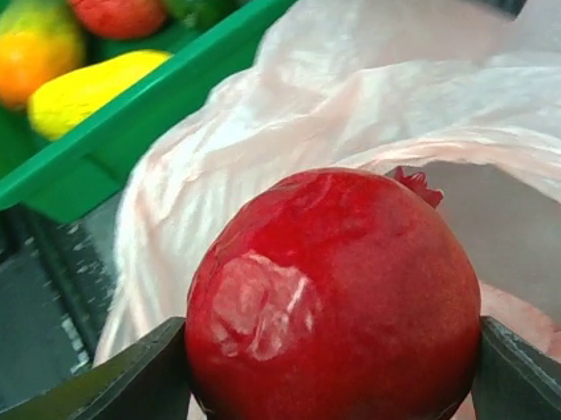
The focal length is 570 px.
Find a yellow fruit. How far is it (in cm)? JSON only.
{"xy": [77, 94], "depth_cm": 35.3}
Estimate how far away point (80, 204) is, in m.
0.363
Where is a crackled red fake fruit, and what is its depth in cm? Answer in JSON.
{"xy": [334, 314], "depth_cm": 11.3}
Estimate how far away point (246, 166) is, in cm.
20.3
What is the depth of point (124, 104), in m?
0.312
